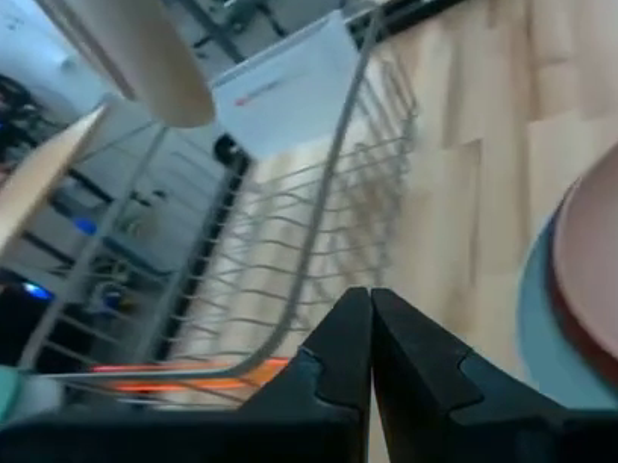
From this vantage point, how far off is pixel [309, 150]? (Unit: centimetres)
I'd say 63.7 centimetres.

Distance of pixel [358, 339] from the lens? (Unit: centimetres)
Approximately 7.8 centimetres.

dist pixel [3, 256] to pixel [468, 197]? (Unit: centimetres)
It's about 176.1 centimetres.

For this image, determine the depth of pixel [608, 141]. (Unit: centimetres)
I'd say 37.1 centimetres.

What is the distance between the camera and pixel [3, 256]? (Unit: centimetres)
It's roughly 171.8 centimetres from the lens.

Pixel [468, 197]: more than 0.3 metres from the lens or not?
yes

